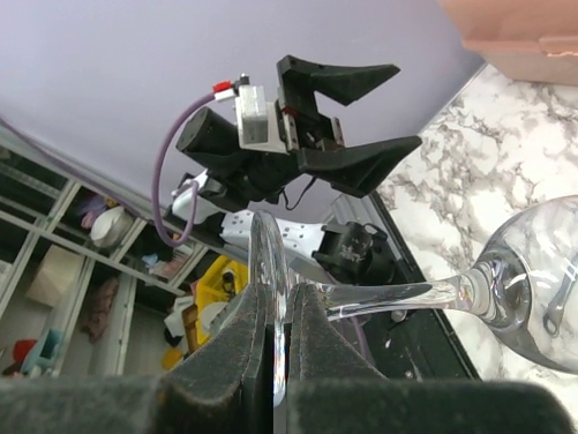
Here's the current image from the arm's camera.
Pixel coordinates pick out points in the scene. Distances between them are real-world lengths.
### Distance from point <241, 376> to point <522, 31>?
about 0.672 m

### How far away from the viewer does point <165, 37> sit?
about 0.780 m

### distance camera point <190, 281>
about 2.767 m

